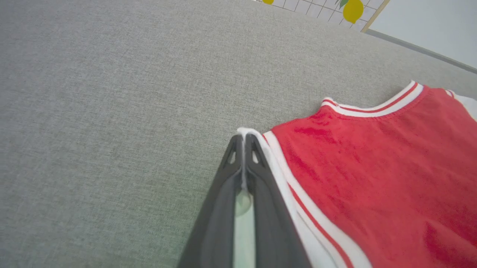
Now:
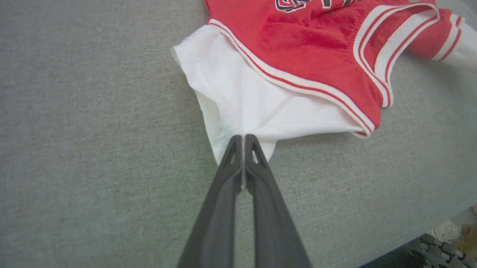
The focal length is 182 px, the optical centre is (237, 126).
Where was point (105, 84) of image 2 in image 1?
[163, 187]
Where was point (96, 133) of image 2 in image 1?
[132, 251]
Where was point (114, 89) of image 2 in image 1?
[171, 196]
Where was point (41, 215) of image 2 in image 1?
out of view
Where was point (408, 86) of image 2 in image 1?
out of view
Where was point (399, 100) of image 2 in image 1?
out of view
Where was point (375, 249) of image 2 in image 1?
out of view
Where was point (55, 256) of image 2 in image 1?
out of view
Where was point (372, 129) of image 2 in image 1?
out of view
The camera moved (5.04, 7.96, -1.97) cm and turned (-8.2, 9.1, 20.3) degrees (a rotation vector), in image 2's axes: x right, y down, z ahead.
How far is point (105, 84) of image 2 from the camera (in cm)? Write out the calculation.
Match in image 1: (163, 187)
Lens distortion: small
Without the rotation = (163, 187) rotated by (8.2, -9.1, -20.3) degrees = (155, 190)
Parallax in y = 190 - 84 = 106 px
Pixels from centre = 190 - 126 = 64 px
Depth = (focal length * move down - pixels from centre * move ahead) / parallax = (182 * 7.96 - 64 * (-1.97)) / 106 = (1448.72 - (-126.08)) / 106 = 1574.8 / 106 = 14.9 cm
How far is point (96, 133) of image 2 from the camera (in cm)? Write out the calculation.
Match in image 1: (132, 251)
Lens distortion: small
Without the rotation = (132, 251) rotated by (8.2, -9.1, -20.3) degrees = (150, 257)
Parallax in y = 257 - 133 = 124 px
Pixels from centre = 257 - 126 = 131 px
Depth = (focal length * move down - pixels from centre * move ahead) / parallax = (182 * 7.96 - 131 * (-1.97)) / 124 = (1448.72 - (-258.07)) / 124 = 1706.79 / 124 = 13.8 cm
